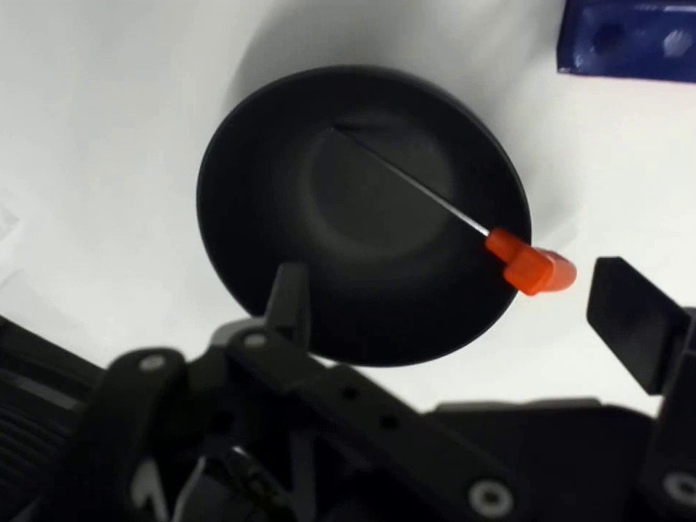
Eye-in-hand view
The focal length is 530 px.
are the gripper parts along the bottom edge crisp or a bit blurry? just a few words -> a bit blurry
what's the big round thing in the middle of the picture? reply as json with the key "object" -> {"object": "black bowl"}
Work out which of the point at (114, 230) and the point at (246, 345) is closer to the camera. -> point at (246, 345)
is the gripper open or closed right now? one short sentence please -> the gripper is open.
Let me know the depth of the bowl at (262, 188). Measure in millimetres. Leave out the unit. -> 234
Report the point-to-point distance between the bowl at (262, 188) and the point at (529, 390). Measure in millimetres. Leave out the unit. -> 168
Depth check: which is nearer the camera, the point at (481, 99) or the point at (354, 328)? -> point at (481, 99)
